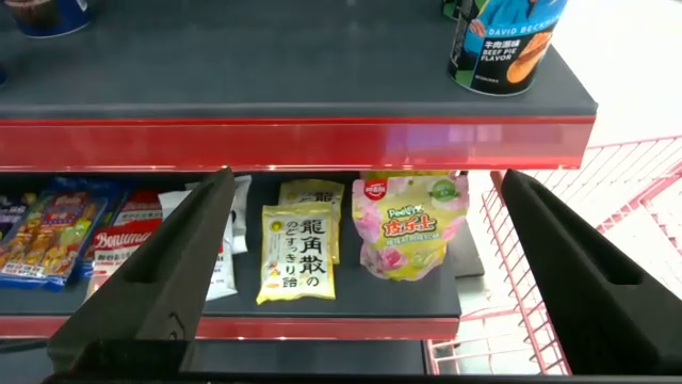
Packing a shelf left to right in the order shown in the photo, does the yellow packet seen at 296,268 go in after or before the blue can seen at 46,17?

After.

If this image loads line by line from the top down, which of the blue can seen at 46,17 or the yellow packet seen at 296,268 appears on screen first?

The blue can.

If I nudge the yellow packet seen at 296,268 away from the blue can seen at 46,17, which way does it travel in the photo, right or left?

Right.

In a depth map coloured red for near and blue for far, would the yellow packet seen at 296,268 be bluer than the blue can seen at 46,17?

Yes.

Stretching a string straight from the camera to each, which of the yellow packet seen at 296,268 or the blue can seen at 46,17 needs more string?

The yellow packet.

